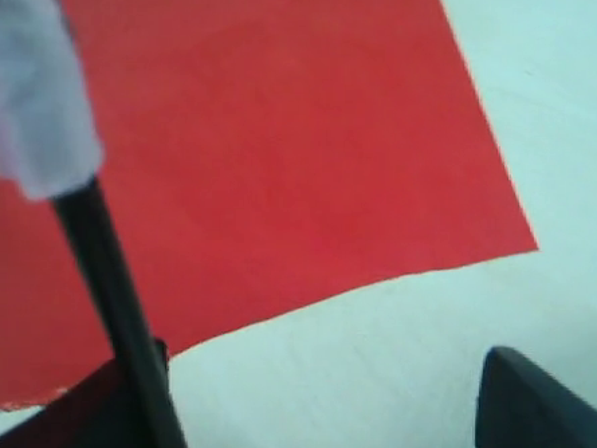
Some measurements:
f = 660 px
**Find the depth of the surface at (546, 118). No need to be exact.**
30 centimeters

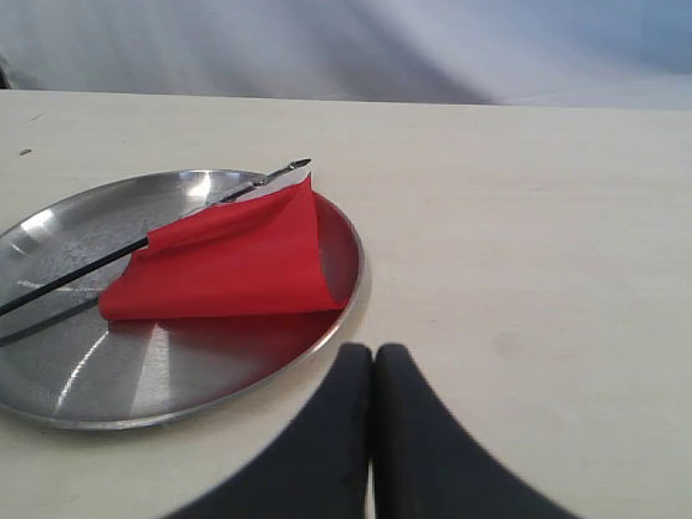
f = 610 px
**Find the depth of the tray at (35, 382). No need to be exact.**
35 centimeters

